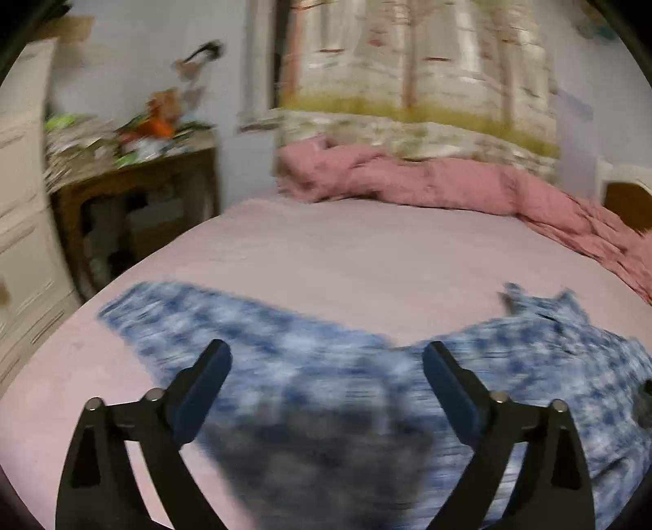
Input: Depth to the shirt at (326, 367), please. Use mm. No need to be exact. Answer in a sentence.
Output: That's 237 millimetres.
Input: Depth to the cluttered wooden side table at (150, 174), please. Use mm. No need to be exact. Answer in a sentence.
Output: That's 797 millimetres.
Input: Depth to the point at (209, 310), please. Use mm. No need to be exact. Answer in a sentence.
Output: That's 302 millimetres.
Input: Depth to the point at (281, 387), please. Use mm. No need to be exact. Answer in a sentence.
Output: That's 215 millimetres.
